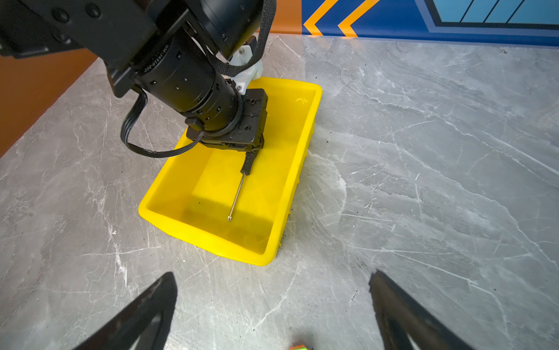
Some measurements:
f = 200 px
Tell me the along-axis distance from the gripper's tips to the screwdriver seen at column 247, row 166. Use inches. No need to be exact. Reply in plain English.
Along the gripper's pointing direction, the screwdriver seen at column 247, row 166 lies ahead of the fingertips by 9 in.
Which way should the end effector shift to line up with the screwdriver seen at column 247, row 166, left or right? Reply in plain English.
The side of the gripper that the screwdriver seen at column 247, row 166 is on is the left.
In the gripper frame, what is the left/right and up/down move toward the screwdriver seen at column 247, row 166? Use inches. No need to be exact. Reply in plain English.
The sideways and vertical offset from the gripper's axis to the screwdriver seen at column 247, row 166 is 2 in to the left and 2 in down.
